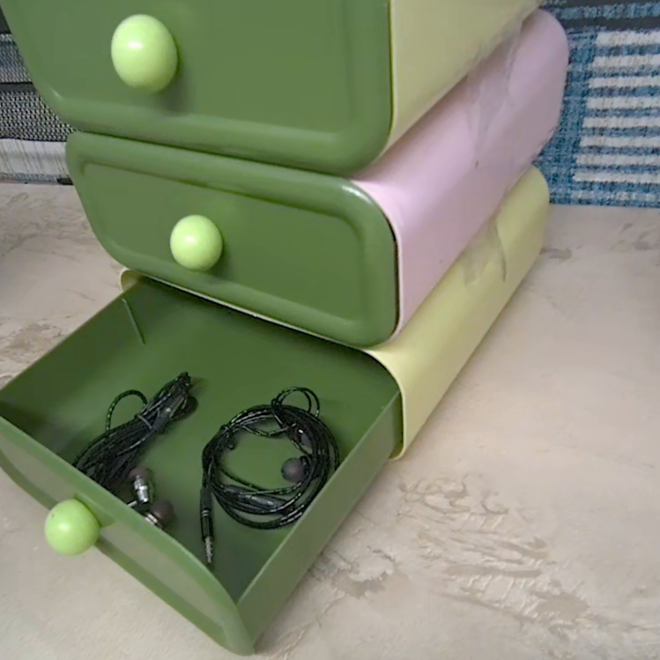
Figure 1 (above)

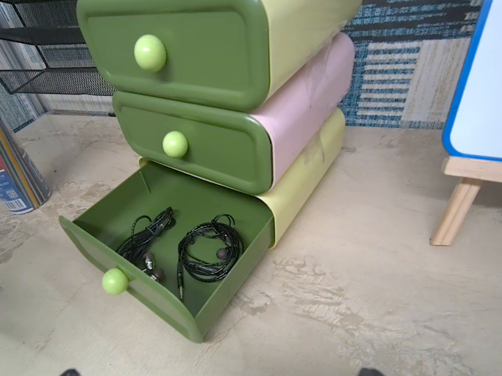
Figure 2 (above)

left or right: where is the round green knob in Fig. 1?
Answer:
left
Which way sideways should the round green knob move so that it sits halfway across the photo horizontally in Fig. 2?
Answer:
right
